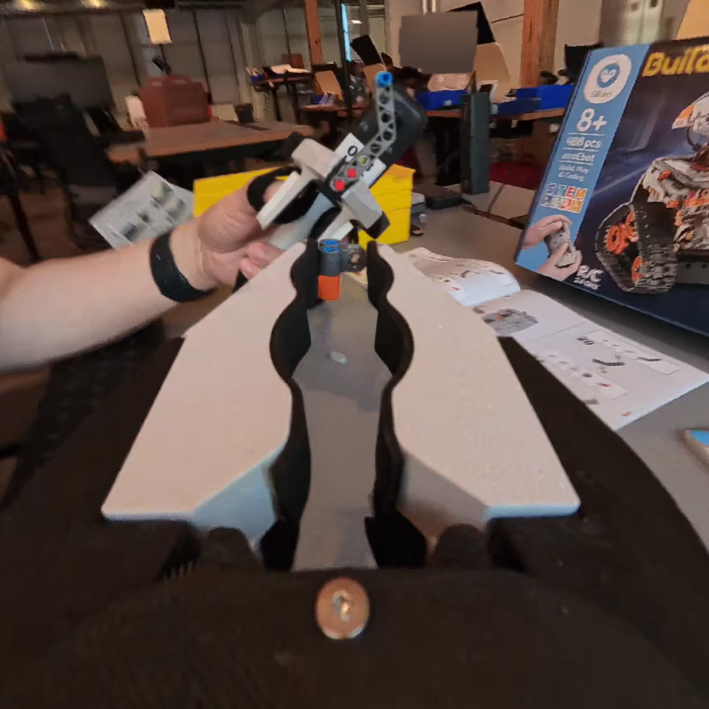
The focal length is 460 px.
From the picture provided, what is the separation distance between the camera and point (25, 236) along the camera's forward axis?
2.481 metres

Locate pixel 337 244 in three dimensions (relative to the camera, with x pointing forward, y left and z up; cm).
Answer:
(15.2, 0.6, 3.8)

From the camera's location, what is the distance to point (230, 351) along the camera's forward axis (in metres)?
0.092

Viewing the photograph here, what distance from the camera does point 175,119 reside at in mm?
2561

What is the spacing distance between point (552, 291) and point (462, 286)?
0.311 ft

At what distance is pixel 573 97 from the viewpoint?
42.9 cm

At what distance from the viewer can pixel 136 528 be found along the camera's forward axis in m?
0.066

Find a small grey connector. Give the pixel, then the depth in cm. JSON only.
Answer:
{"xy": [339, 259], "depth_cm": 15.1}

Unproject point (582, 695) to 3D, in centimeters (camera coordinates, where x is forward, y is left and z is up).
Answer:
(5.0, -2.2, -3.1)

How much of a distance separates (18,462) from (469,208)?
27.49 inches

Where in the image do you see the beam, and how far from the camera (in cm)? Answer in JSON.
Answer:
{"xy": [381, 121], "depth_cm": 19.7}

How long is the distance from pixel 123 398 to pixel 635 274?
41.5 centimetres

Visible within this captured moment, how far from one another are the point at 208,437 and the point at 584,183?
0.456 meters

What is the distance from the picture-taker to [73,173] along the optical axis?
1962 mm

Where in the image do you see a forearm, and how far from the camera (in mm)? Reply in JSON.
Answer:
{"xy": [37, 306], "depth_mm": 394}

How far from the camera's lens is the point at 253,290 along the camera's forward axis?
0.109 m

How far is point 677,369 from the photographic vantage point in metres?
0.346
